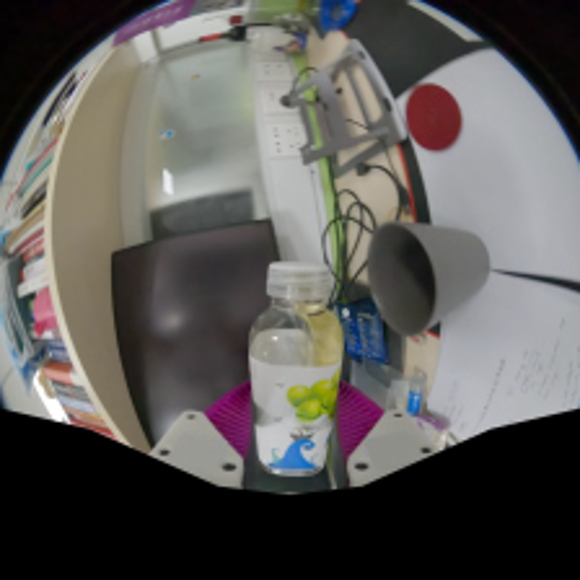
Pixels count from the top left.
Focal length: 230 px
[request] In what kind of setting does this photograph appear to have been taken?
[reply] A cluttered desk or office workspace
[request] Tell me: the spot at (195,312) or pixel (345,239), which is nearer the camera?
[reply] The spot at (195,312).
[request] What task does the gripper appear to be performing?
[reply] The gripper appears to be grasping or holding a bottle.
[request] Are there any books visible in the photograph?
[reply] Yes, there are books along the left side of the photograph.
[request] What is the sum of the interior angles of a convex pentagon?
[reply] 540 degrees
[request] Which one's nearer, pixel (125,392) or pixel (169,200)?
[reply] Pixel (125,392).
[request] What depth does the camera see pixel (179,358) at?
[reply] Approx. 322mm.
